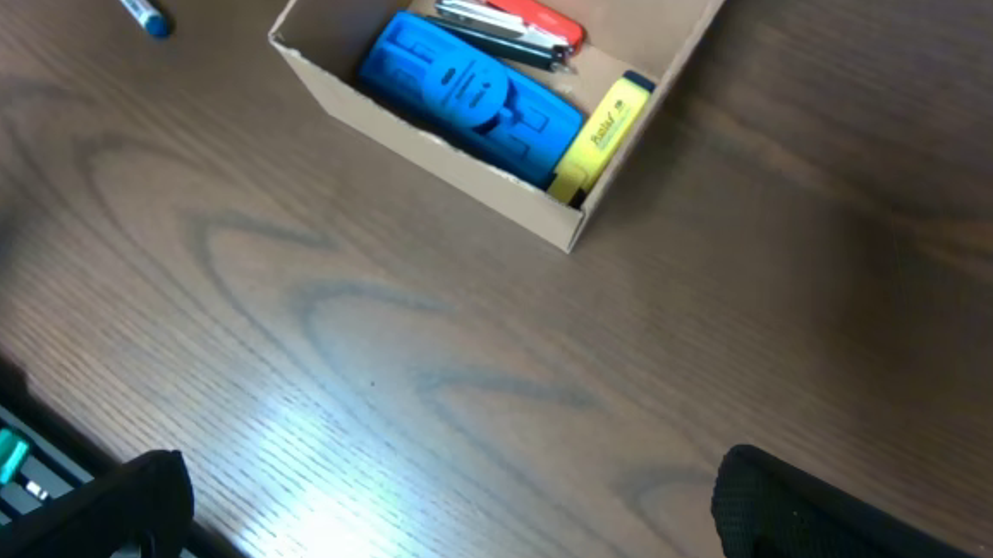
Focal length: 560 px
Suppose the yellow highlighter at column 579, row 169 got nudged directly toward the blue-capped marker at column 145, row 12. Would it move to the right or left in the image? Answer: left
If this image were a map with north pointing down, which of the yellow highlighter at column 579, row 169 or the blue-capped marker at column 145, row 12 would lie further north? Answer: the yellow highlighter
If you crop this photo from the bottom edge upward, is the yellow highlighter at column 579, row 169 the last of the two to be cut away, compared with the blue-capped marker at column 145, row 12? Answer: no
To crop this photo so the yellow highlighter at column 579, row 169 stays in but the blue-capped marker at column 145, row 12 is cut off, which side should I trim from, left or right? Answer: left
